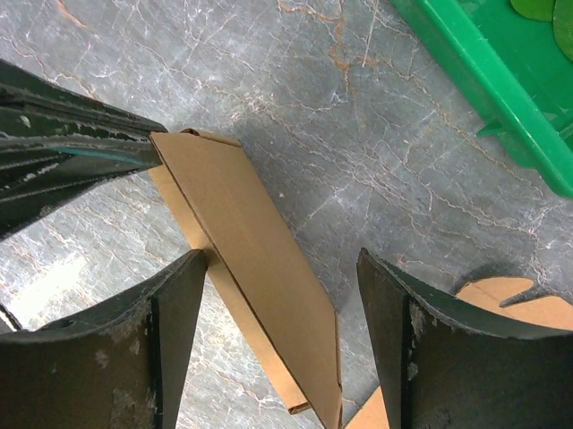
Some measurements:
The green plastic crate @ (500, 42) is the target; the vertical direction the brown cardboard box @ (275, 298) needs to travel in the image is up.
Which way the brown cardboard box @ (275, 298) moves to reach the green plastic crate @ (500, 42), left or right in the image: right.
